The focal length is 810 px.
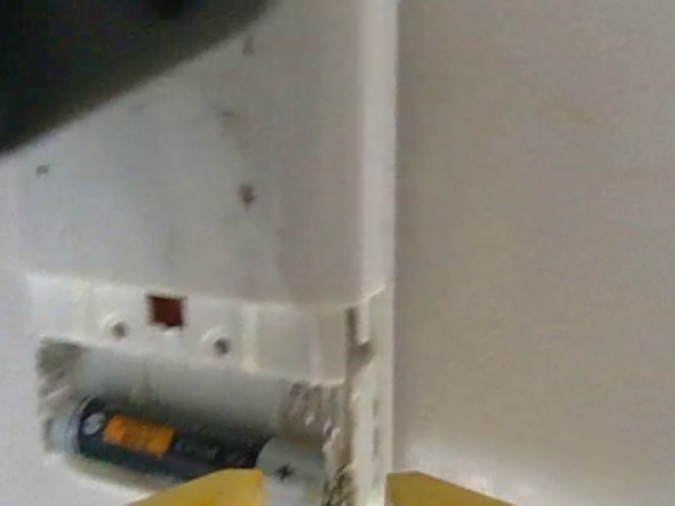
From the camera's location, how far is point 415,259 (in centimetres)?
10.7

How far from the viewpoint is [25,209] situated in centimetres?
10.4

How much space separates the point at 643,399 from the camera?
10.2cm

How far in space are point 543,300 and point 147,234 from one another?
50 millimetres

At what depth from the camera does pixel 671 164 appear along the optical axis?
9.5 centimetres

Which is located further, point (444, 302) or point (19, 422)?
point (19, 422)

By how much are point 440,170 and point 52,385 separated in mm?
69

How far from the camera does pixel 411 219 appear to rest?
10.6cm

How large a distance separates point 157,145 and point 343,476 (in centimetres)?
4.9

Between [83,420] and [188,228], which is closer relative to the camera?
[188,228]

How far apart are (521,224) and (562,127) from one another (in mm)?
13

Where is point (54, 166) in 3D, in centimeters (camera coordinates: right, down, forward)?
(-3.6, -1.1, 10.1)

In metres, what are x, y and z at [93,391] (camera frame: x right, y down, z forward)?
(-0.038, 0.021, 0.125)

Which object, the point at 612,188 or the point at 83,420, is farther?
the point at 83,420

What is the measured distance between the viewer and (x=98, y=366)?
123 millimetres

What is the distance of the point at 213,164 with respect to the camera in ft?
0.31

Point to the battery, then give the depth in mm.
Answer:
(176, 449), 116 mm

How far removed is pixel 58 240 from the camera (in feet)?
0.34
